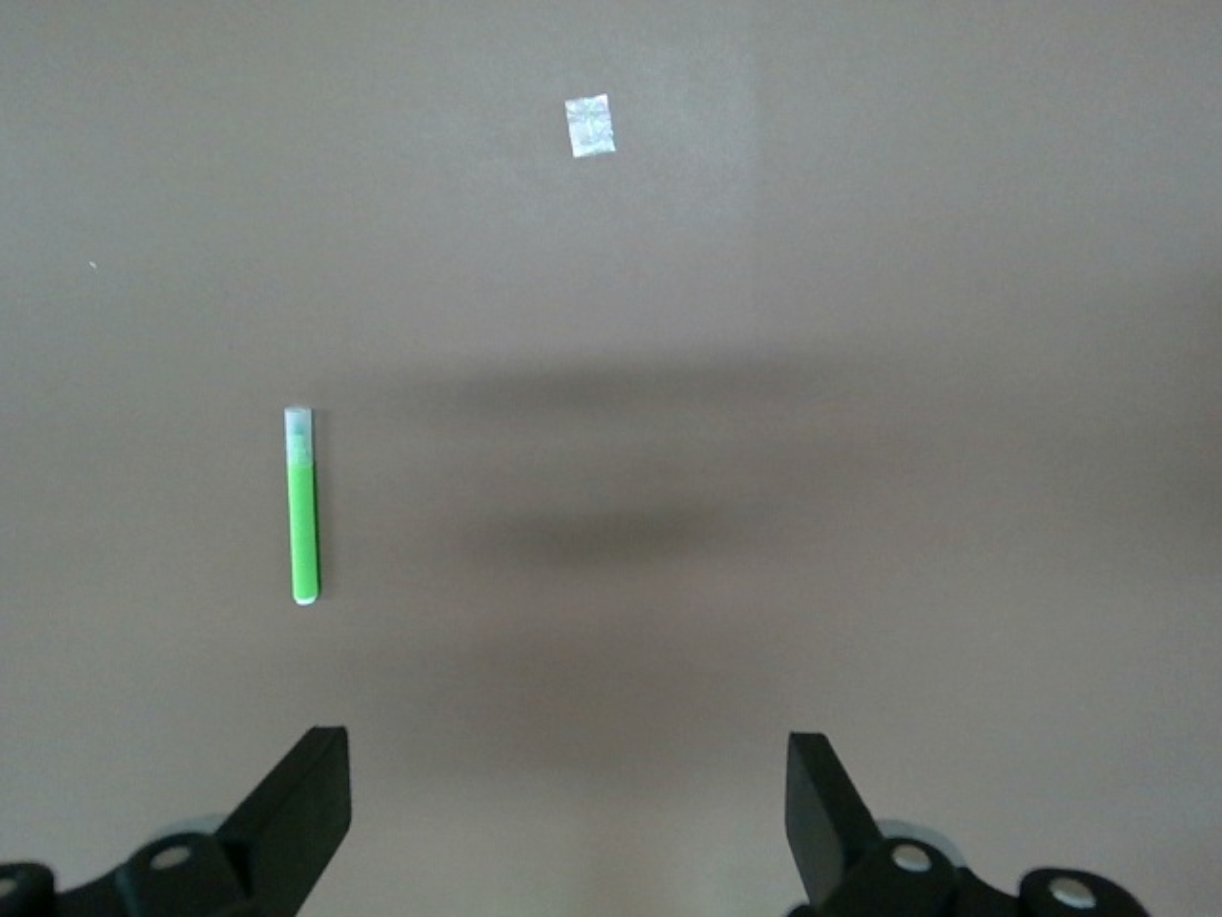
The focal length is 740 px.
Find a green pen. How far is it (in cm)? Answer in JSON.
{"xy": [304, 522], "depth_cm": 47.2}
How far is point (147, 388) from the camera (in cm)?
45.2
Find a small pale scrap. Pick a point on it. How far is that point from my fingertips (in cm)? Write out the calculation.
Where the fingertips would meet: at (570, 746), depth ≈ 16.4 cm
Small pale scrap: at (594, 128), depth ≈ 40.6 cm
Forward = object depth - fingertip depth = 40.6 - 16.4 = 24.2 cm
Right of the fingertips ≈ -0.2 cm
Down from the fingertips ≈ -24.8 cm
Distance = √(forward² + right² + down²) = √(24.2² + (-0.2)² + (-24.8)²) = 34.7 cm
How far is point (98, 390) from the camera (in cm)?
45.3
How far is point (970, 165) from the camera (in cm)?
40.9
